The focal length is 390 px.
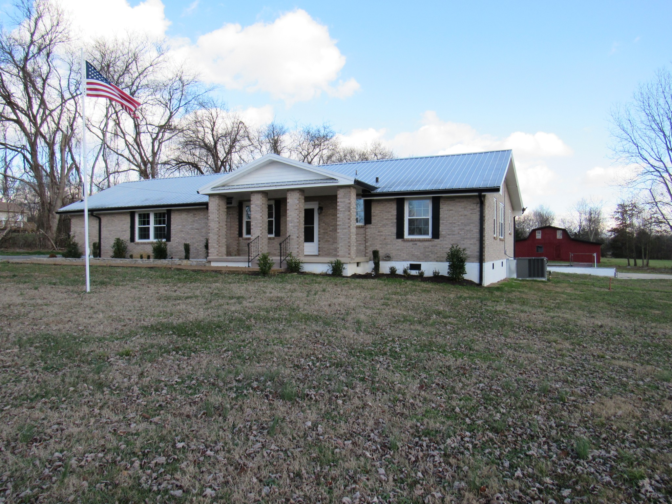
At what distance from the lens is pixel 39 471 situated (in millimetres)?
2756

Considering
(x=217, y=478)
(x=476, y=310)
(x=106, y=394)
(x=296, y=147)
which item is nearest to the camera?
(x=217, y=478)

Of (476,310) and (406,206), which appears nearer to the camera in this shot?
(476,310)

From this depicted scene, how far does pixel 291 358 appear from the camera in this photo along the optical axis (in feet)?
17.1

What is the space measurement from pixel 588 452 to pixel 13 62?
3635 cm

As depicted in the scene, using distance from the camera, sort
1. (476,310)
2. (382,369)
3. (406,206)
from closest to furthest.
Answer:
(382,369), (476,310), (406,206)

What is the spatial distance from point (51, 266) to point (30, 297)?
8.51 metres

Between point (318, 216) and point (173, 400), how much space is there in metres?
12.6

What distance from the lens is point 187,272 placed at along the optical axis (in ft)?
47.0

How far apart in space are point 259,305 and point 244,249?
8.86 m

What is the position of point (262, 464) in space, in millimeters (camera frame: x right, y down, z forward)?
(-554, 1592, 2926)

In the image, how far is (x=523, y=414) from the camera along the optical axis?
3803mm

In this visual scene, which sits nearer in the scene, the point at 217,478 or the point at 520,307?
the point at 217,478

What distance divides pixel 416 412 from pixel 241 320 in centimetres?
430

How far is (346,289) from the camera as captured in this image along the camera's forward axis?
11.0 m

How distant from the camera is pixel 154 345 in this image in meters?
5.65

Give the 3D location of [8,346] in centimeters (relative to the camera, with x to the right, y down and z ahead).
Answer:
(-448, 130, 535)

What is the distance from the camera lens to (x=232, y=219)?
17.3m

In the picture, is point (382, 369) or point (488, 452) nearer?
point (488, 452)

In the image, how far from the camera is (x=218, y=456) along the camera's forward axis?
300cm

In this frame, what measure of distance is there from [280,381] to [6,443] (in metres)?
2.40

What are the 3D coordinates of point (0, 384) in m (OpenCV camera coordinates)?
(-3.56, 1.40, 4.15)

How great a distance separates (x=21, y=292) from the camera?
376 inches
